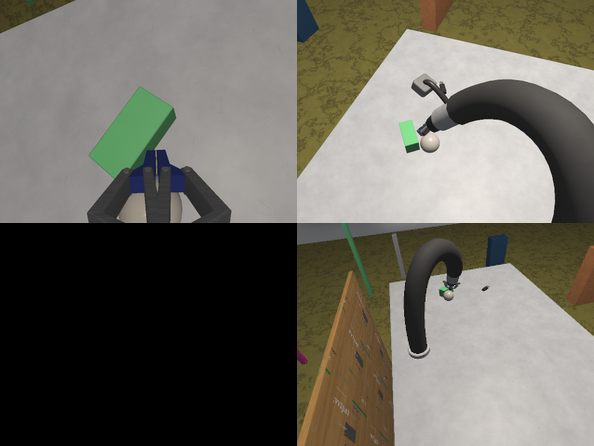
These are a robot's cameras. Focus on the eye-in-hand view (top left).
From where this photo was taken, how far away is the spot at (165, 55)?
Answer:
Measured from the camera, the spot at (165, 55) is 23.1cm away.
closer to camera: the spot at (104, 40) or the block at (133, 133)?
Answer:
In the comparison between the spot at (104, 40) and the block at (133, 133), the closer to the camera is the block at (133, 133).
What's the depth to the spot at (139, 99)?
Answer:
Looking through the camera, the spot at (139, 99) is about 17.3cm away.
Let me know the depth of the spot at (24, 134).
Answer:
Relative to the camera, the spot at (24, 134) sits at a depth of 24.4cm.
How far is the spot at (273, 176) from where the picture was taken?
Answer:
The spot at (273, 176) lies at roughly 17.4cm from the camera.
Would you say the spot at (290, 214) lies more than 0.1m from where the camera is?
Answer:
Yes.
